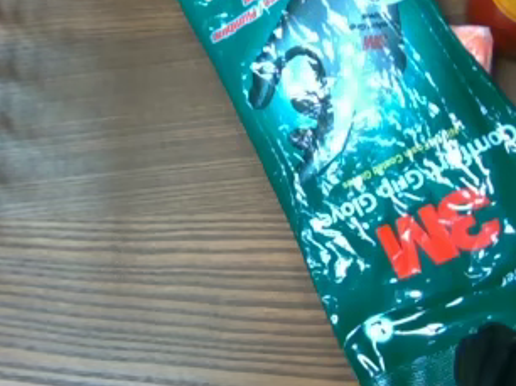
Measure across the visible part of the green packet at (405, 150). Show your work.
Actual size ≈ 12.6 cm
Edge pixels: (292, 225), (498, 90)
Size in pixels = √((498 - 292)² + (225 - 90)²) = 246 px
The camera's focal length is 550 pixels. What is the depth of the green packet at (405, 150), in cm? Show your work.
Distance from the camera = focal length × actual size / size in pixels = 550 × 12.6 / 246 = 28.2 cm
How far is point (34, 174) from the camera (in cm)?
35.2
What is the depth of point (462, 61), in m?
0.28
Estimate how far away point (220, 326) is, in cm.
32.3
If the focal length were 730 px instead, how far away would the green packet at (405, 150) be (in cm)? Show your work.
Distance from the camera = focal length × actual size / size in pixels = 730 × 12.6 / 246 = 37.4 cm
